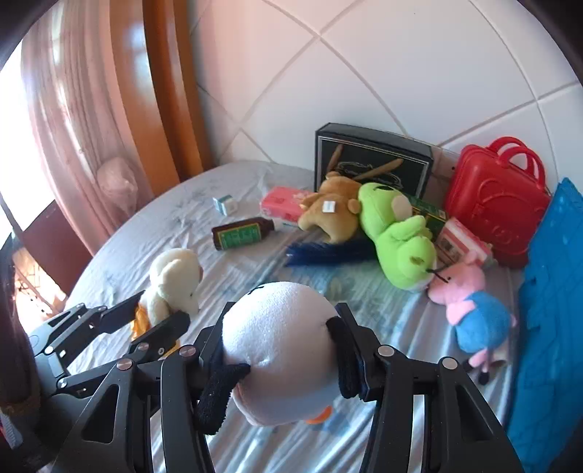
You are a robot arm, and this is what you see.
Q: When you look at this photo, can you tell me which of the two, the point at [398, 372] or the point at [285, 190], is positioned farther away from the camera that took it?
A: The point at [285, 190]
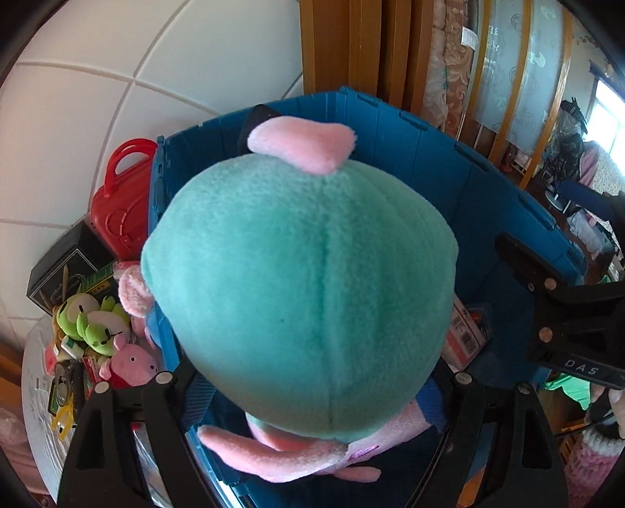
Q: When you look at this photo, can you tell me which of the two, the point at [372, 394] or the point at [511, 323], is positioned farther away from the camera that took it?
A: The point at [511, 323]
